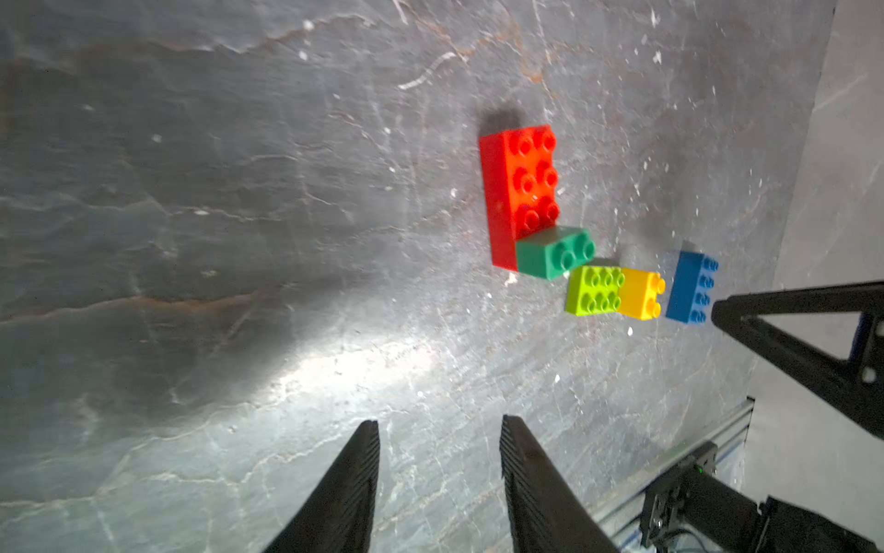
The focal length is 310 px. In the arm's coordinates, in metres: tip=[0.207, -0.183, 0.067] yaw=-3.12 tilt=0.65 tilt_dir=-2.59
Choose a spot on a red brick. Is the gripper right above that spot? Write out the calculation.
Red brick: at (521, 183)
Where the gripper would land: (372, 367)
Gap right in the image: about 0.065 m
Gap up in the image: about 0.078 m
Image right, in the arm's axes = (cos(yaw), sin(yaw)) = (cos(-3.12), sin(-3.12)) = (-1.000, -0.022)
Image up, in the arm's axes = (-sin(yaw), cos(yaw)) = (0.022, -1.000)
Move = gap right * image right + gap up * image up = 0.065 * (-1.000, -0.022) + 0.078 * (0.022, -1.000) = (-0.063, -0.079) m
Goal = tip + move = (0.207, -0.183) + (-0.063, -0.079) = (0.144, -0.262) m
Length of the move = sqrt((-0.063)^2 + (-0.079)^2) = 0.101 m
Lined up (within 0.02 m)? 0.101 >= 0.02, so no
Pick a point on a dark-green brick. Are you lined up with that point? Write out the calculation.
Dark-green brick: at (550, 259)
Where the gripper would land: (372, 367)
Gap right in the image: about 0.070 m
Gap up in the image: about 0.045 m
Image right, in the arm's axes = (cos(yaw), sin(yaw)) = (cos(-3.12), sin(-3.12)) = (-1.000, -0.022)
Image up, in the arm's axes = (-sin(yaw), cos(yaw)) = (0.022, -1.000)
Move = gap right * image right + gap up * image up = 0.070 * (-1.000, -0.022) + 0.045 * (0.022, -1.000) = (-0.069, -0.047) m
Goal = tip + move = (0.207, -0.183) + (-0.069, -0.047) = (0.138, -0.230) m
Length of the move = sqrt((-0.069)^2 + (-0.047)^2) = 0.083 m
Lined up (within 0.02 m)? 0.083 >= 0.02, so no
